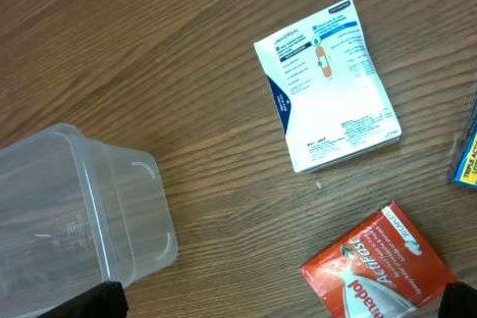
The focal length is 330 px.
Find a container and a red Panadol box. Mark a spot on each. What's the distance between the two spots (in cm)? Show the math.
Container: pixel (135, 217), depth ~ 25.2 cm
Red Panadol box: pixel (378, 272), depth ~ 23.3 cm
Gap across the image ~ 18.4 cm
Depth gap = 25.2 - 23.3 = 1.9 cm
Distance = sqrt(gap across the image**2 + depth gap**2) = sqrt(18.4**2 + 1.9**2) = 18.5 cm
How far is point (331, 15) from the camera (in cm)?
23.9
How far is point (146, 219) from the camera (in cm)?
26.8
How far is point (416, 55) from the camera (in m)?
0.26
